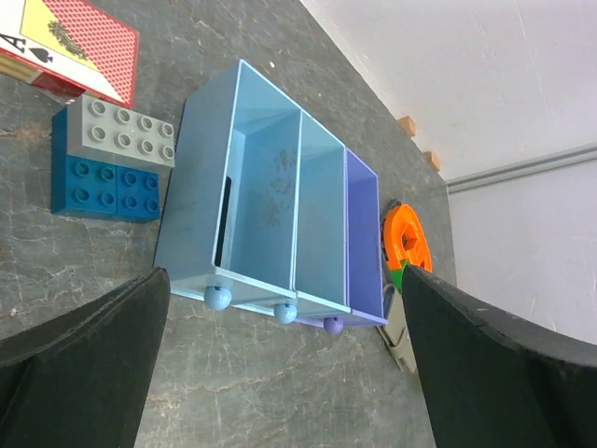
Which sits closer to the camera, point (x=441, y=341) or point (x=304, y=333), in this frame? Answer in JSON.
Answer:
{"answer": "point (x=441, y=341)"}
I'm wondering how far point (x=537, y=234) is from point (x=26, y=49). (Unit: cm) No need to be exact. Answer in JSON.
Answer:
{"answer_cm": 92}
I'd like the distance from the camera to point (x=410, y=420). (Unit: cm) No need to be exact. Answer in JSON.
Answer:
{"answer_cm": 57}
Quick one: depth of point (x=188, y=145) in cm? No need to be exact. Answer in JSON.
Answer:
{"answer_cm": 31}
